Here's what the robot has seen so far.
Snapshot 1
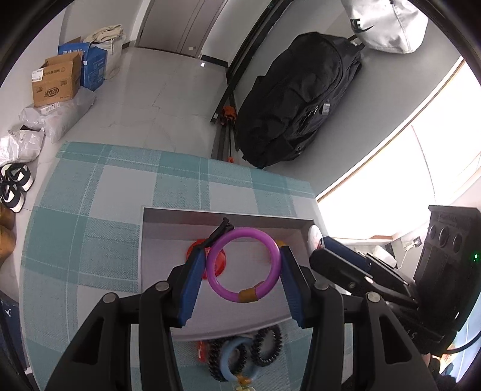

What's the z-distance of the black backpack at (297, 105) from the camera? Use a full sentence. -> The depth of the black backpack at (297, 105) is 37.0 cm.
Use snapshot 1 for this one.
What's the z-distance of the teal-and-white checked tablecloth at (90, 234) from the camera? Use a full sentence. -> In camera coordinates, the teal-and-white checked tablecloth at (90, 234) has a depth of 13.9 cm.
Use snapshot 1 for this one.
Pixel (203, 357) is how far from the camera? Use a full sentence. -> In camera coordinates, pixel (203, 357) has a depth of 12.0 cm.
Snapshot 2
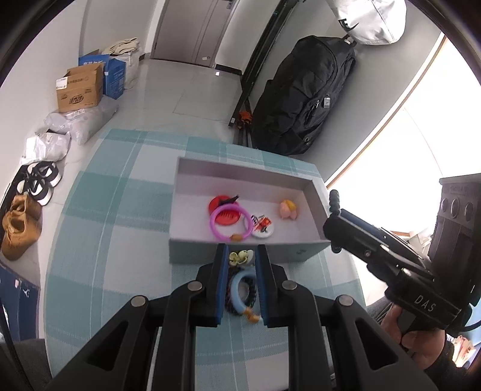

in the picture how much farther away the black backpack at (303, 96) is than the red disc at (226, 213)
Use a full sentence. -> From the viewpoint, the black backpack at (303, 96) is farther than the red disc at (226, 213) by approximately 17.5 cm.
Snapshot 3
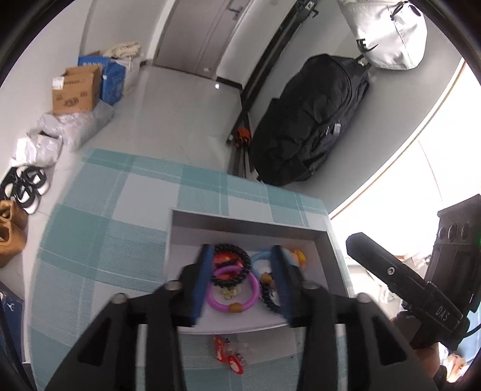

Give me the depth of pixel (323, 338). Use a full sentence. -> Pixel (323, 338) appears at a camera distance of 4.5 cm.
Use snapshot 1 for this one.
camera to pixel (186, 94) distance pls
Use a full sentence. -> Pixel (186, 94) sits 112.5 cm from the camera.
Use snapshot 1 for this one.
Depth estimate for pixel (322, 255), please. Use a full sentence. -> The distance from the camera to pixel (322, 255) is 12.1 cm.
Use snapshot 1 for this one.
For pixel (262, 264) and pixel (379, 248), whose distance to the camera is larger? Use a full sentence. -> For pixel (262, 264) versus pixel (379, 248), the deeper object is pixel (379, 248).
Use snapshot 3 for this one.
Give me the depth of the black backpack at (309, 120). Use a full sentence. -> The camera depth at the black backpack at (309, 120) is 39.3 cm.
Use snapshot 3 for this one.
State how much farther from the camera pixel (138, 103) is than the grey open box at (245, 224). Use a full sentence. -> The additional distance from the camera to pixel (138, 103), beyond the grey open box at (245, 224), is 85.7 cm.
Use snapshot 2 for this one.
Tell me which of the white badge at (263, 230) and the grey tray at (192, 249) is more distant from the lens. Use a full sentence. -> As for the white badge at (263, 230) and the grey tray at (192, 249), the farther away is the white badge.
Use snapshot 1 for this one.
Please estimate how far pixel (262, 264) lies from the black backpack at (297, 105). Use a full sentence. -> Pixel (262, 264) and the black backpack at (297, 105) sit about 35.7 cm from each other.
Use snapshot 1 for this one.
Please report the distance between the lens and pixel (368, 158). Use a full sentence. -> Measured from the camera, pixel (368, 158) is 33.3 cm away.
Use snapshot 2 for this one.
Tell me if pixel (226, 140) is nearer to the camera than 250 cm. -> yes
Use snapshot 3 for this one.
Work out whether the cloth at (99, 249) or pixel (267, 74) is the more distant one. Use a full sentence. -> Comparing how far the cloth at (99, 249) and pixel (267, 74) are from the camera, the farther is pixel (267, 74).
